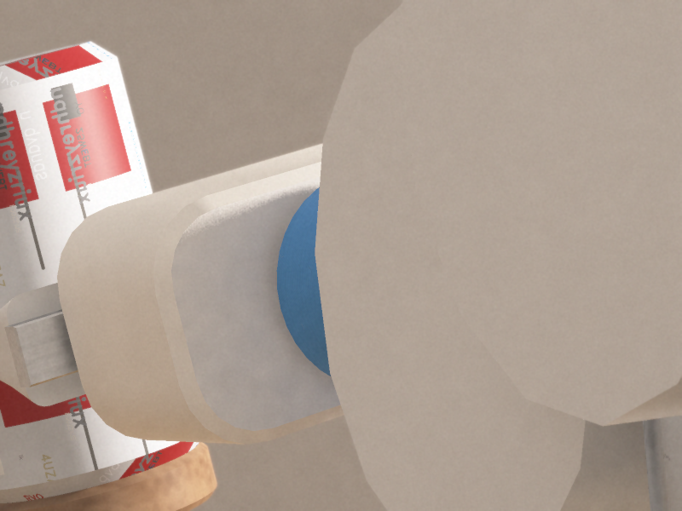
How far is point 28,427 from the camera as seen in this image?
84.6cm

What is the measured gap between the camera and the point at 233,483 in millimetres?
3869

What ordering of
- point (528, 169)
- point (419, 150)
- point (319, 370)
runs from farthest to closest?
point (319, 370) > point (419, 150) > point (528, 169)

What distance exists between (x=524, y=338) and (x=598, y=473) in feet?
0.146

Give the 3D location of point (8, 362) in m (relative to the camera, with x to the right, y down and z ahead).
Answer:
(-0.080, 0.026, 0.754)

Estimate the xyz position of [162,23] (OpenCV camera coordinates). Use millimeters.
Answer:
(-216, -282, 3795)

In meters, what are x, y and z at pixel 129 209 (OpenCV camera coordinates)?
(-0.049, -0.011, 0.731)

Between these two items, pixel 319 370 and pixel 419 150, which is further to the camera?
pixel 319 370

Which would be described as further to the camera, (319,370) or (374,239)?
(319,370)

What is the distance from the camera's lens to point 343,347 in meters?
0.620

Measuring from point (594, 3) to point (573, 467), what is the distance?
9.8 centimetres

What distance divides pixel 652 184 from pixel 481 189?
0.177 ft

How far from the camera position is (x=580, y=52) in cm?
48.3

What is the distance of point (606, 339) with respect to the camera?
48.4cm

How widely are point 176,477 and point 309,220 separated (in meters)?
0.179

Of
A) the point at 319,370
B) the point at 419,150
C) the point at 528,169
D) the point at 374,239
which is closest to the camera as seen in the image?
the point at 528,169

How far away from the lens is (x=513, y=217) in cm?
50.7

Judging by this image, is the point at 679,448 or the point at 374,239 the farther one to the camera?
the point at 374,239

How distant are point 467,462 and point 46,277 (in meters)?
0.285

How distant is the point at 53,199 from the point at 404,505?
0.862 ft

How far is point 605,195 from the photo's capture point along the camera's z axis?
0.480 m

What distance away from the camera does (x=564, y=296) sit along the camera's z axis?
494 mm

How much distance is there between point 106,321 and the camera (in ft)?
2.371
